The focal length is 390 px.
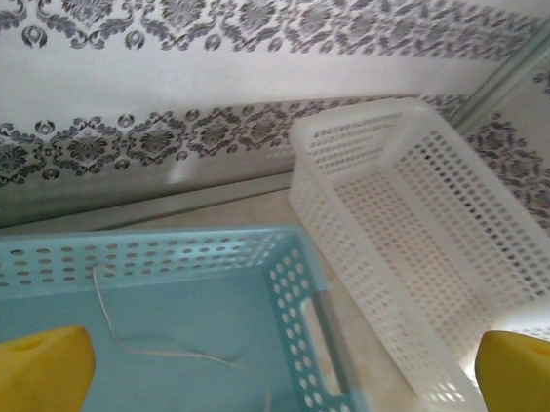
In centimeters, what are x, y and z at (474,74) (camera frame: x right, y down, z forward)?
(29.1, -19.2, 55.2)

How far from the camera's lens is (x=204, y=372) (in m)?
0.325

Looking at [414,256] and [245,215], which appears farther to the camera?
[414,256]

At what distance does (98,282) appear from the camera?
322mm

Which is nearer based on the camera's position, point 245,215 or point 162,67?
point 162,67

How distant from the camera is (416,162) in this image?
540 mm

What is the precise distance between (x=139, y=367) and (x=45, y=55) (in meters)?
0.239

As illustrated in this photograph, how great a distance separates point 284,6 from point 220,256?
0.707 feet

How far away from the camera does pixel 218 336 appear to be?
346 mm

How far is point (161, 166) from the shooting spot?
1.290ft

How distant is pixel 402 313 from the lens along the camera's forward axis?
0.335m

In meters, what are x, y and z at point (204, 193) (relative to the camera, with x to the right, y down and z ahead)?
(-0.082, -0.015, 0.449)

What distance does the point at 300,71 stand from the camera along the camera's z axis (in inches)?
14.73

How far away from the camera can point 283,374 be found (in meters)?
0.349

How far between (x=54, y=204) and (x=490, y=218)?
0.502 meters

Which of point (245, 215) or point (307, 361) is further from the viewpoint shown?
point (245, 215)

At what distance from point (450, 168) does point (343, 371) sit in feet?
1.116

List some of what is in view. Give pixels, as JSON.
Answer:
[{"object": "pale wire", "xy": [171, 355]}]
